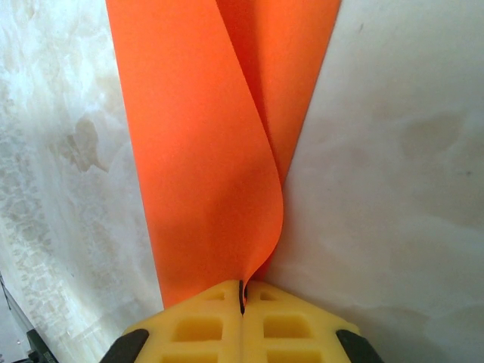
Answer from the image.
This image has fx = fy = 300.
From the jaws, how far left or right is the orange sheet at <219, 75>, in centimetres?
0.6 cm to the left, more or less.
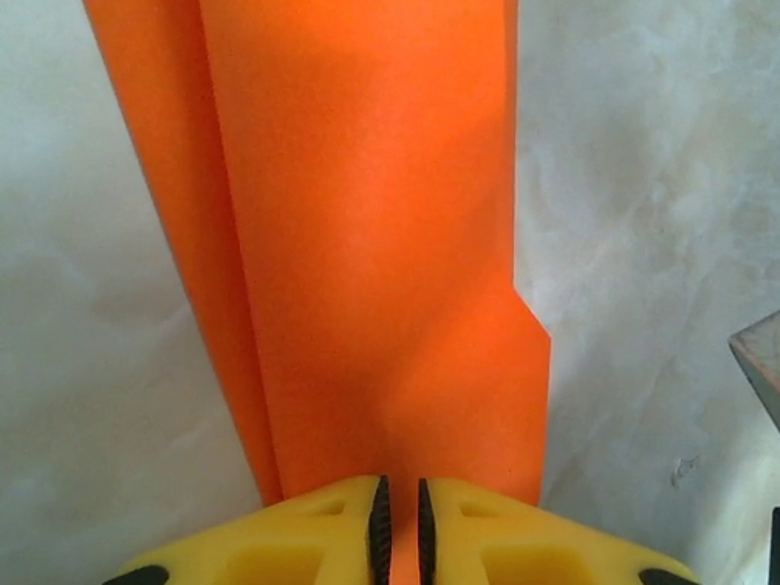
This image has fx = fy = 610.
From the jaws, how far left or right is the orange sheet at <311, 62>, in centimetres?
1.2 cm to the left, more or less.
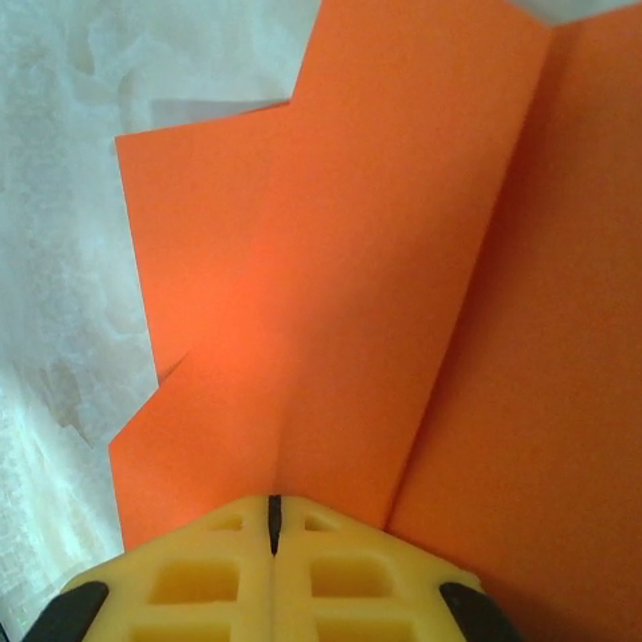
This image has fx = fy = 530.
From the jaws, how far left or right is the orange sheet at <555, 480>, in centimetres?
3.0 cm to the right, more or less.
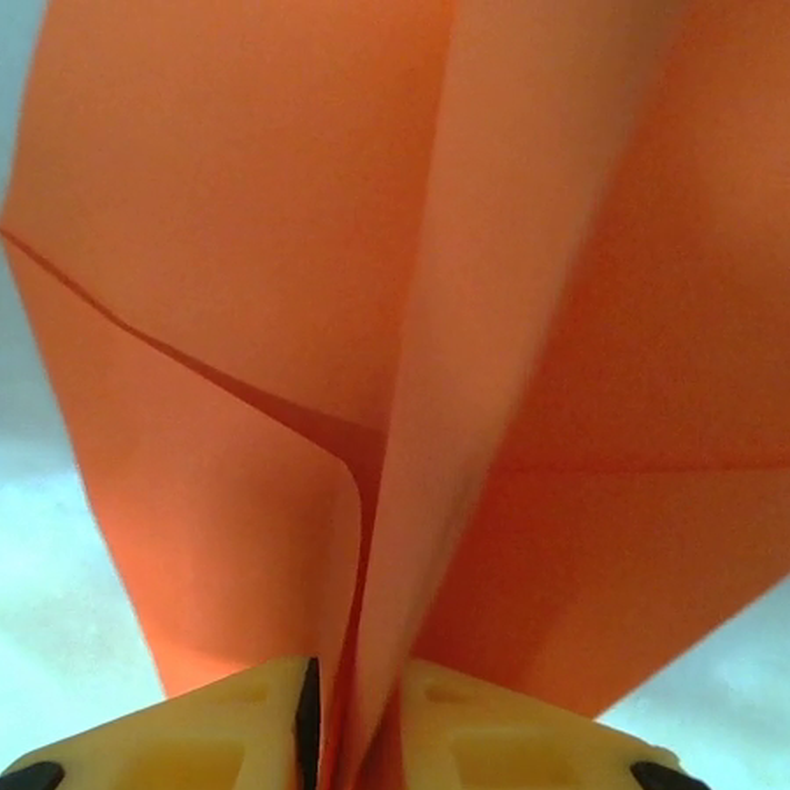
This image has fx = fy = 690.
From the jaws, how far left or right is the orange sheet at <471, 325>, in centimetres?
1.5 cm to the right, more or less.
